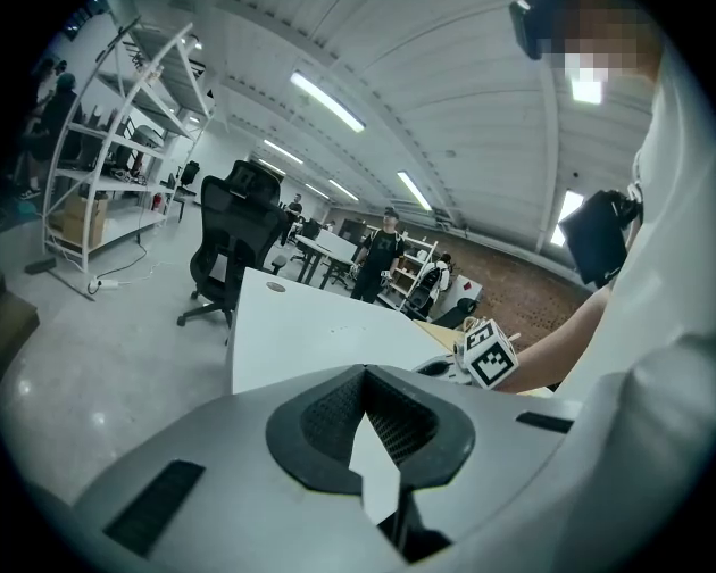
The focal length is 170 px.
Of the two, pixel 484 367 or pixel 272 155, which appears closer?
pixel 484 367

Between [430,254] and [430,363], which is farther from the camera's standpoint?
[430,254]

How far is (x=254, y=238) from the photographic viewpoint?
2.632ft

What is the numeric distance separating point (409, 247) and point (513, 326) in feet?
10.020

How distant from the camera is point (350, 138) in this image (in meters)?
2.722

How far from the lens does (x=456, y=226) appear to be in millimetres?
3728

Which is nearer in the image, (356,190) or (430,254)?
(430,254)

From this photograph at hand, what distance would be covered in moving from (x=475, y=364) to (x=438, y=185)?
3.529m

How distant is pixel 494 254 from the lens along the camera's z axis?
3.175 m

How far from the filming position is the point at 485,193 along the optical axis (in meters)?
2.294

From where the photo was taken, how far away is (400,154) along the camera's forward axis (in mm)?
2536

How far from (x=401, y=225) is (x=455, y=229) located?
1.719 m

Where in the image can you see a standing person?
[380,257]

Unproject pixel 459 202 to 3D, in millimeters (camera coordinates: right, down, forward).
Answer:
(2102, -1727, 3025)

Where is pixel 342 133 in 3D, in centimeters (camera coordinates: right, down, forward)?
(-31.1, -296.8, 265.5)

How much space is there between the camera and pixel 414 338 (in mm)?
646

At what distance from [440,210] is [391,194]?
1.413m

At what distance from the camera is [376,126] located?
6.936 feet
